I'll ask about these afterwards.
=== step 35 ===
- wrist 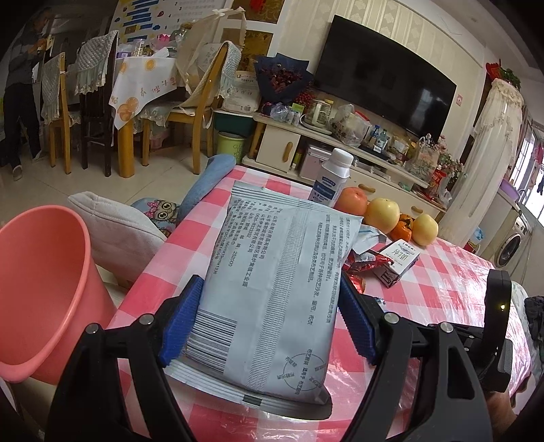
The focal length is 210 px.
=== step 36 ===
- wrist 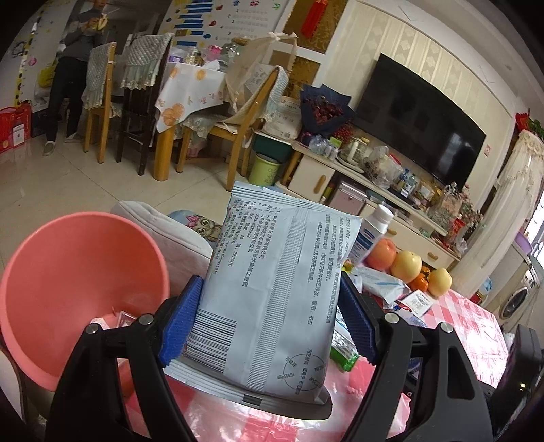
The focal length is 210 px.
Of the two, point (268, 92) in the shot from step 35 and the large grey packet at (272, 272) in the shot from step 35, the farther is point (268, 92) in the shot from step 35.
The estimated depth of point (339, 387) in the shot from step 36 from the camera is 0.184 m.
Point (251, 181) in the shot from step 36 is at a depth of 1.657 m.
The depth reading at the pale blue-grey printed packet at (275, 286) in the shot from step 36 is 0.102 m.
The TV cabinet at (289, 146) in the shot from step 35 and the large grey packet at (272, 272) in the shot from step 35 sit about 1.360 m from each other.
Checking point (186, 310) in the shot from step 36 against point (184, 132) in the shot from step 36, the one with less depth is point (186, 310) in the shot from step 36.
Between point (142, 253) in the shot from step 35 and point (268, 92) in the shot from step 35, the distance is 1.355 m.
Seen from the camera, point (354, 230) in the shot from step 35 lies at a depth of 0.120 m.
